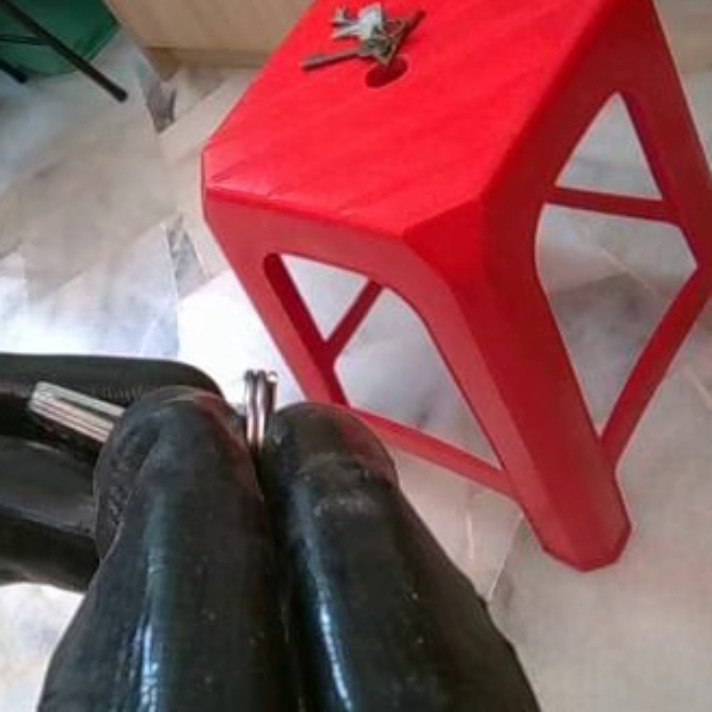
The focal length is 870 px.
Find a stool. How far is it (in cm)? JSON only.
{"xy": [405, 174], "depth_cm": 59.2}
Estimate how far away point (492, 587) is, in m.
0.882
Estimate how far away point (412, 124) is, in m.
0.616
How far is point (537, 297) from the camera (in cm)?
61.1
